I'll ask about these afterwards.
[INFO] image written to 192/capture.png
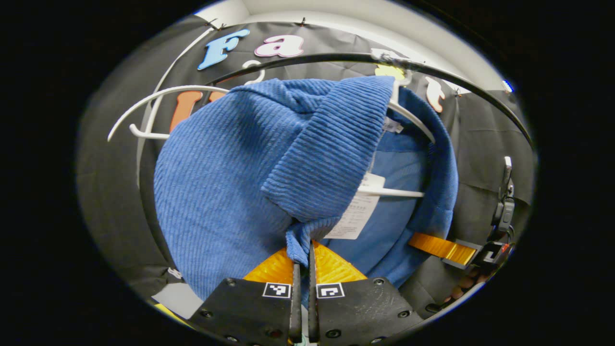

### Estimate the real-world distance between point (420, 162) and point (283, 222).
15.8 cm.

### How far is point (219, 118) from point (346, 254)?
18.1 cm.

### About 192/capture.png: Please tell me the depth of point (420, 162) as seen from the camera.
13.8 cm.

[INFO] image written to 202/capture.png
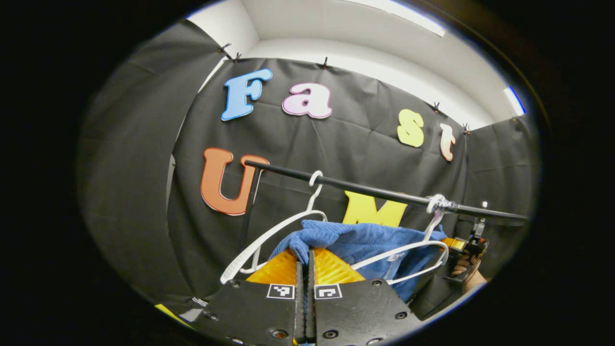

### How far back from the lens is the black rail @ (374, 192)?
22.0 cm.

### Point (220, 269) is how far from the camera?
54.8 cm.

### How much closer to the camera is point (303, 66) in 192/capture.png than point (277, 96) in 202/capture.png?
12.9 cm.

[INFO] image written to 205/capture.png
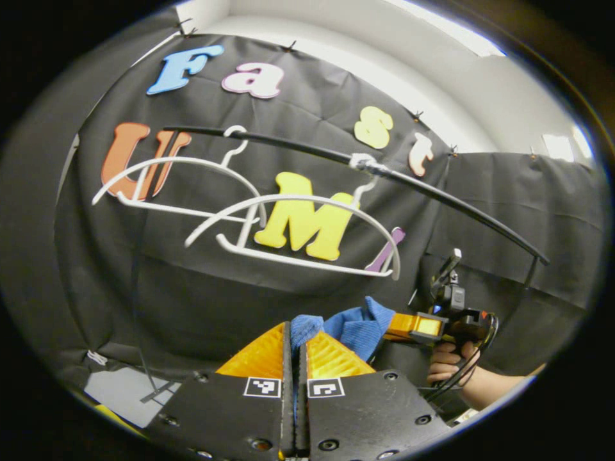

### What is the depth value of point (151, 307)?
54.6 cm.

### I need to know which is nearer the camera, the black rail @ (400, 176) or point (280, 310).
The black rail @ (400, 176).

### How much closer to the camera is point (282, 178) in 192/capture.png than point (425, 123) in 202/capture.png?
52.8 cm.

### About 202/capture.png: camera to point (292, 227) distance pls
55.4 cm.

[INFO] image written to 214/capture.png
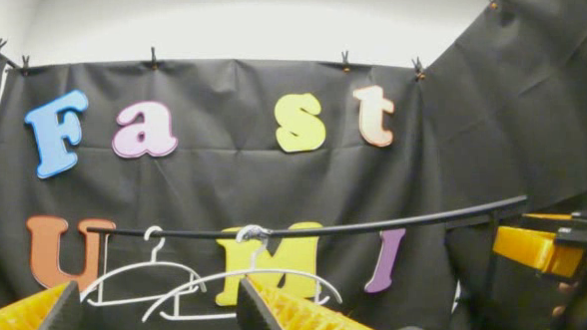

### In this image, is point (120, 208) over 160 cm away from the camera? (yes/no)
No.

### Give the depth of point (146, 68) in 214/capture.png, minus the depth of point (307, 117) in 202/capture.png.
44.4 cm.

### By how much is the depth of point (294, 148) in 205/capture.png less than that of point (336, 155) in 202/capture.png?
30.4 cm.

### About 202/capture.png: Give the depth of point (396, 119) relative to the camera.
60.5 cm.

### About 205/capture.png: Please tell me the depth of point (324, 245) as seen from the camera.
74.4 cm.

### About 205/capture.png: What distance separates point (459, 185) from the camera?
80.9 cm.

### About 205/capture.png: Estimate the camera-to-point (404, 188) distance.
83.9 cm.

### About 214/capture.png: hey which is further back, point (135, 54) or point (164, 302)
Point (135, 54).

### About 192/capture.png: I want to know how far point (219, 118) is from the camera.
8.1 cm.

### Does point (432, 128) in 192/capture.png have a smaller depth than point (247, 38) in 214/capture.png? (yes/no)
Yes.

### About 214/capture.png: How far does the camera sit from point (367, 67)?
121.3 cm.

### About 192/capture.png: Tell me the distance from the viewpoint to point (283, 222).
10.7 cm.

